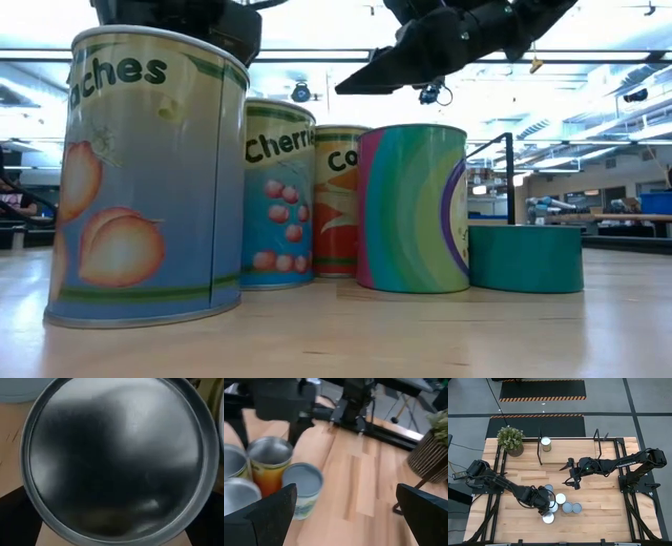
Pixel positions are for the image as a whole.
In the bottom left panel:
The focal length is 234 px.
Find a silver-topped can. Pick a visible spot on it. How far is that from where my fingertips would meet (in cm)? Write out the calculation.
Where the fingertips would meet: pixel (114, 491), depth ≈ 11.0 cm
Silver-topped can: pixel (119, 452), depth ≈ 8.3 cm
Ahead = object depth - fingertip depth = 8.3 - 11.0 = -2.7 cm
Right of the fingertips ≈ -0.1 cm
Down from the fingertips ≈ -1.8 cm
Straight-line distance = √(ahead² + right² + down²) = √((-2.7)² + (-0.1)² + (-1.8)²) = 3.2 cm
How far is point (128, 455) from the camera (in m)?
0.083
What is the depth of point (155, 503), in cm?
8.2
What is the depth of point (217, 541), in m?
0.077
